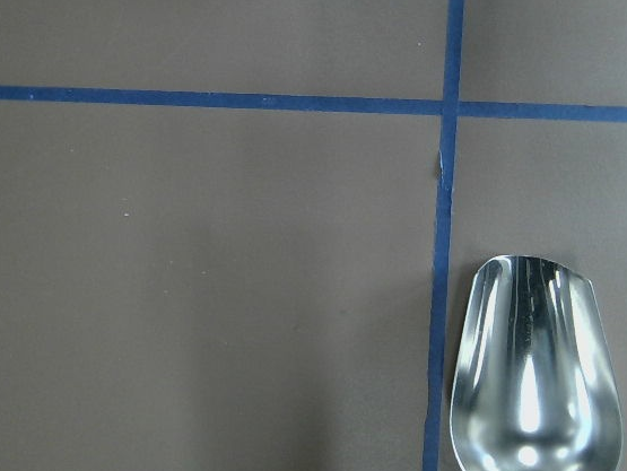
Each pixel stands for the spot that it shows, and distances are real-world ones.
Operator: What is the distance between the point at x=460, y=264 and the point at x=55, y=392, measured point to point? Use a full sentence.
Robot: distance from the point at x=460, y=264 to the point at x=55, y=392 is roughly 29.0 centimetres
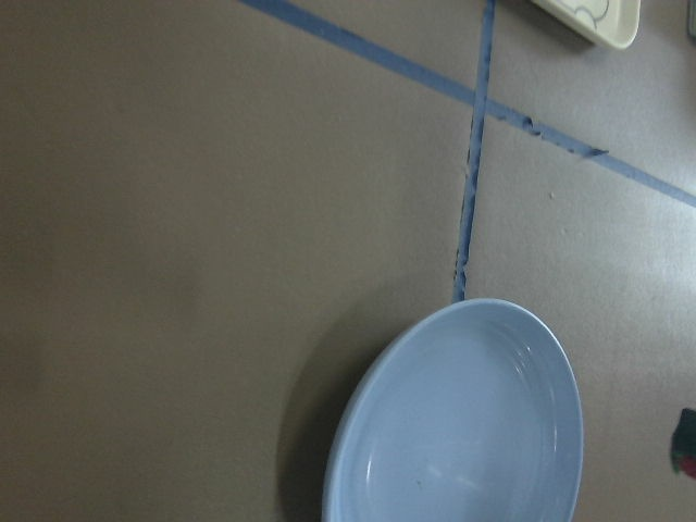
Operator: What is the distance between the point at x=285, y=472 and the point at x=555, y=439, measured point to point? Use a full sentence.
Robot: distance from the point at x=285, y=472 to the point at x=555, y=439 is roughly 19.7 centimetres
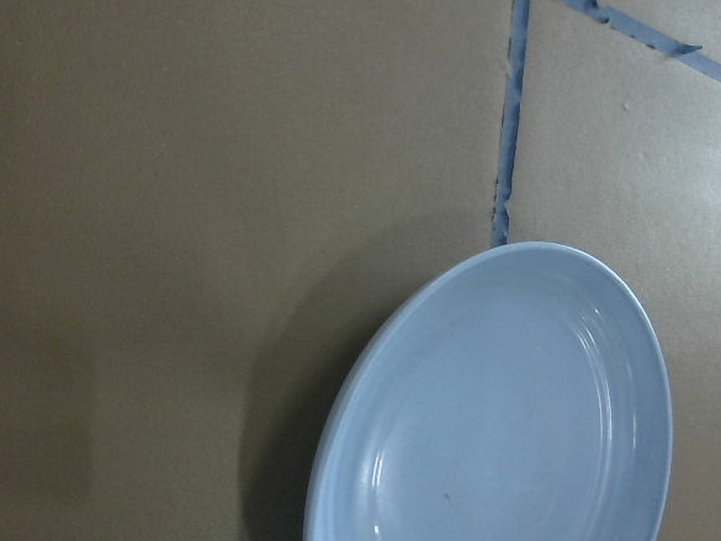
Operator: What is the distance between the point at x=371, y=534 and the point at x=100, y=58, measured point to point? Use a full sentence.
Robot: distance from the point at x=371, y=534 to the point at x=100, y=58 is roughly 18.6 centimetres
